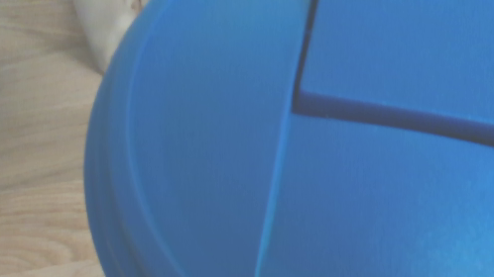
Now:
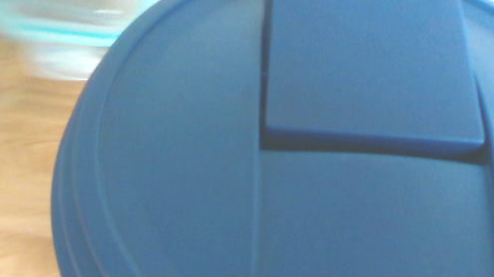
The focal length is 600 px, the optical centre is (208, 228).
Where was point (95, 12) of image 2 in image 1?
out of view
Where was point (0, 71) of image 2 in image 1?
out of view
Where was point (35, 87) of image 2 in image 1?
out of view
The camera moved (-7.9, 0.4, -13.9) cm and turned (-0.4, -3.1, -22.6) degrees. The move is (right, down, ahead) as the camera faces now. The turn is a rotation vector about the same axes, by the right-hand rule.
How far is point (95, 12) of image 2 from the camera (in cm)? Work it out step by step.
In image 1: out of view, so can't triangulate
Estimated depth ≈ 43.9 cm
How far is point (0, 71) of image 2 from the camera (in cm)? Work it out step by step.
In image 1: out of view, so can't triangulate
Estimated depth ≈ 48.6 cm
